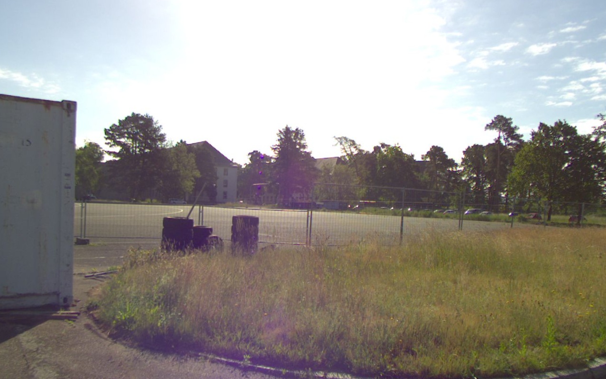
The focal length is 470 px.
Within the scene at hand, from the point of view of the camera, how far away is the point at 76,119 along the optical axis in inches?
232

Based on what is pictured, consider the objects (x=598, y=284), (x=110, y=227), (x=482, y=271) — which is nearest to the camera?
(x=598, y=284)

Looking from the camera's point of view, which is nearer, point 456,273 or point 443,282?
point 443,282

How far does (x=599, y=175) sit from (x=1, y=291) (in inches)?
2479

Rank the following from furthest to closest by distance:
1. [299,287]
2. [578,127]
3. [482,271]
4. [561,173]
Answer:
1. [561,173]
2. [578,127]
3. [482,271]
4. [299,287]

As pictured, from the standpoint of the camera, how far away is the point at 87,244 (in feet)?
39.7

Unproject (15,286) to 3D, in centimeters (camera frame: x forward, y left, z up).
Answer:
(547, 358, -116)

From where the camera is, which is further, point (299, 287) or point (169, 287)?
point (299, 287)

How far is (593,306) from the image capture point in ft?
22.0

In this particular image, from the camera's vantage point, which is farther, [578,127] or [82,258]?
[578,127]

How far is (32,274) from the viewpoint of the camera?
5.61m

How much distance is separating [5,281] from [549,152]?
62351mm

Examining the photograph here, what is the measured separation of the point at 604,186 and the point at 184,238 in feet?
176

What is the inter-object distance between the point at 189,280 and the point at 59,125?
2558 mm

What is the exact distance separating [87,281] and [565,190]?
57.5 metres

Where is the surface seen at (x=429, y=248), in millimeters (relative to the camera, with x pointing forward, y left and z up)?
(10669, -2749, -1277)

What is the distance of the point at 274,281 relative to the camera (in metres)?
7.30

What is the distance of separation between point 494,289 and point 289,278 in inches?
122

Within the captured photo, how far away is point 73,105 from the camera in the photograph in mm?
5895

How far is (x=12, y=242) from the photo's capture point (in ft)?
17.9

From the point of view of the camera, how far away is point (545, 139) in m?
59.1

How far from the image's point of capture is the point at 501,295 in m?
6.66

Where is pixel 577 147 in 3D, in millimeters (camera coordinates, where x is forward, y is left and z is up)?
(54313, -29136, 4184)
